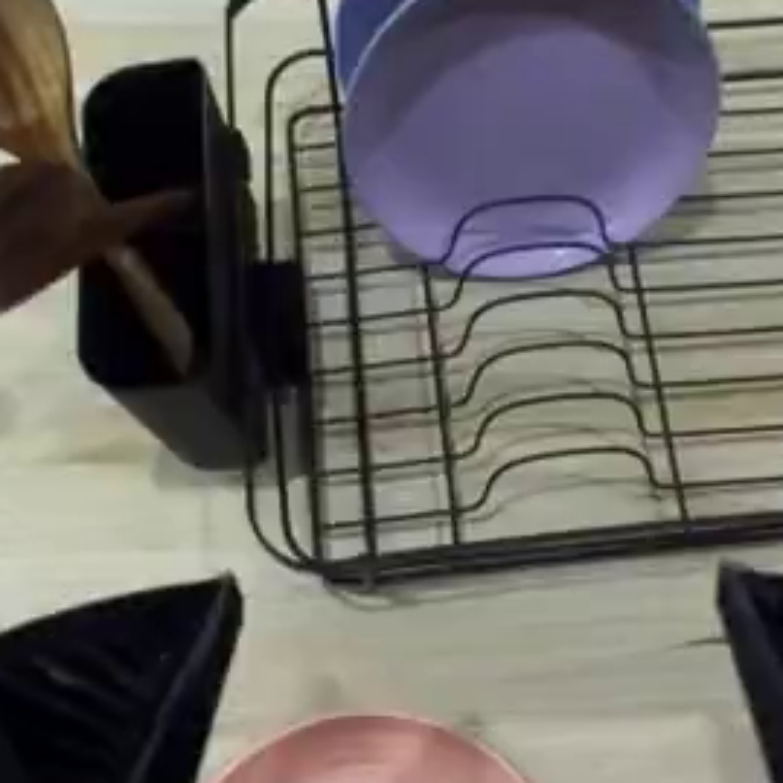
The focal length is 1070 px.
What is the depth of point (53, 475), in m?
0.52
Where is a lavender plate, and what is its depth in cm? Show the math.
Position in the image: (531, 88)
Endpoints: (344, 132), (714, 132)
Span in pixels = 714 - 344 = 370 px
True span ≈ 17.4 cm
Depth = focal length × true span / span in pixels = 1070 × 17.4 / 370 = 50.3 cm
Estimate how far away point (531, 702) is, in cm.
48.5
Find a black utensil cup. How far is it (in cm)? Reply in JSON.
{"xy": [164, 144], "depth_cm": 49.1}
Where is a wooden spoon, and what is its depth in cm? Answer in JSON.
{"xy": [21, 219], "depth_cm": 32.1}
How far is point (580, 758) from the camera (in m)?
0.48
